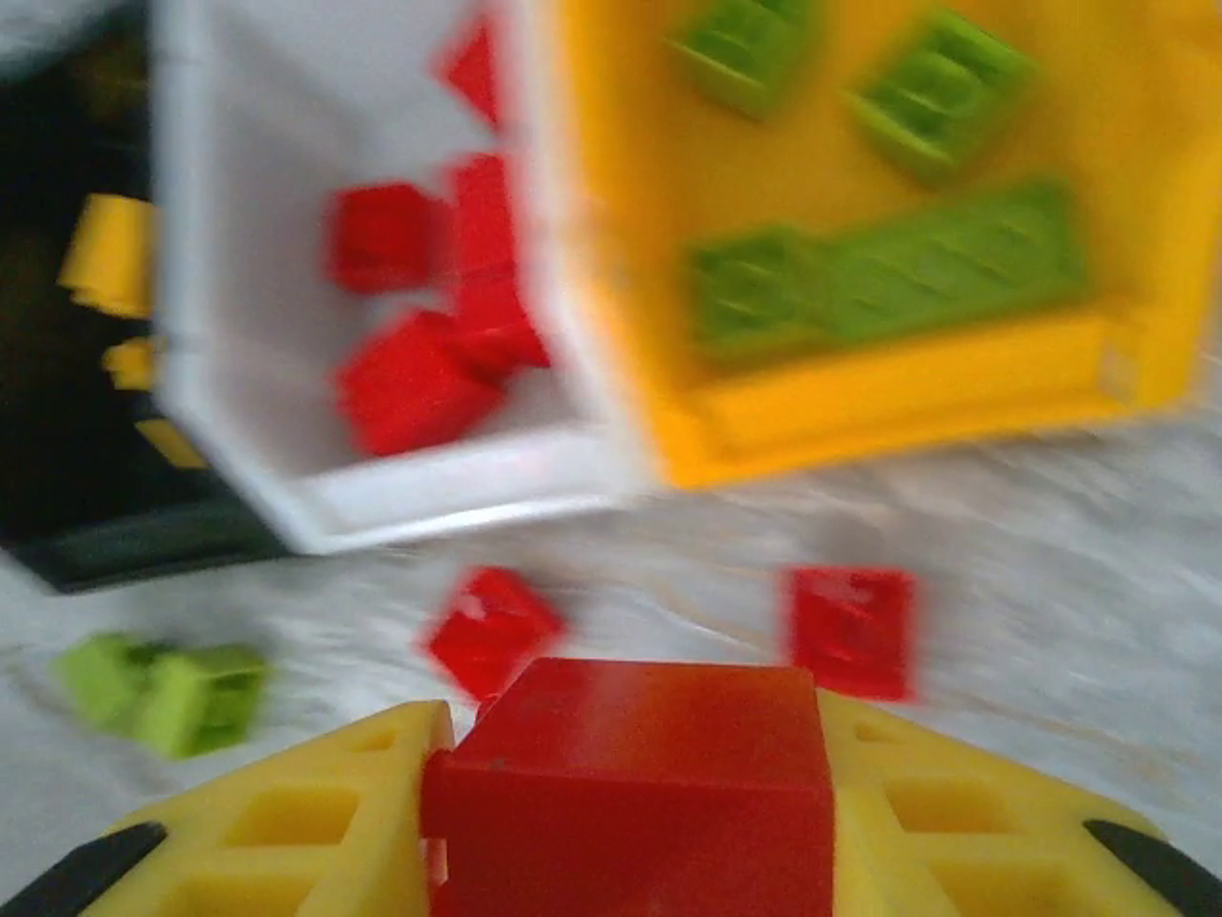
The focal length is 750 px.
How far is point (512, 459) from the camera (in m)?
0.202
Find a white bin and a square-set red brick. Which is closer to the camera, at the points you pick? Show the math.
White bin: at (291, 100), depth ≈ 25.0 cm
Square-set red brick: at (617, 788), depth ≈ 6.5 cm
Compare the depths: 6.5 < 25.0
Closer to the camera: square-set red brick
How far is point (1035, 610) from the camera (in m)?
0.190
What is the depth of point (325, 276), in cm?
25.3
